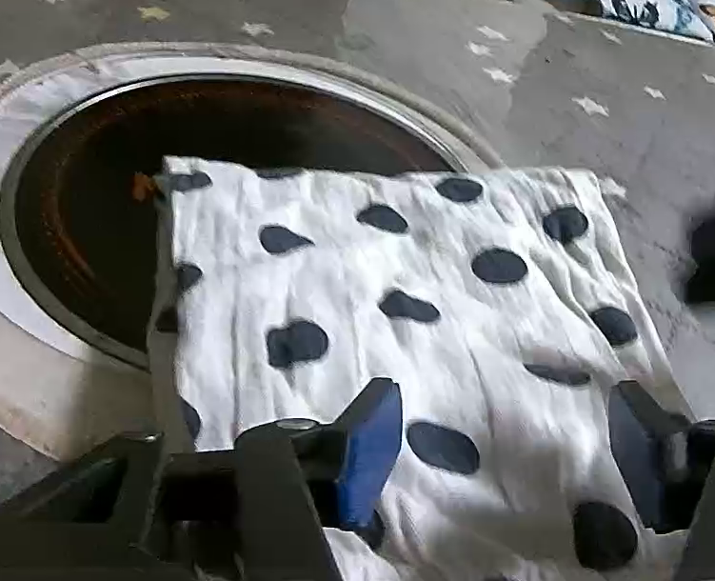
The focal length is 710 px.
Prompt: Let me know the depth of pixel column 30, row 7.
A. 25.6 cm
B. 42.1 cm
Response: B.

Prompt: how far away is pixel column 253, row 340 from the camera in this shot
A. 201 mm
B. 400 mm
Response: A.

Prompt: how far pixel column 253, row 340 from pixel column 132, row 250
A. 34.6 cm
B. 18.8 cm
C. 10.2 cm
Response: C.

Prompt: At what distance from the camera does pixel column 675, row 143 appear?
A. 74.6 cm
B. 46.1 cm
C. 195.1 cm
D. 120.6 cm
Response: B.

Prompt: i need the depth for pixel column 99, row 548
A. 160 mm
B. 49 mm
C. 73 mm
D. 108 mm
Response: C.

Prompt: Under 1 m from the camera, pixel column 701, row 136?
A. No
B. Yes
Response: B.

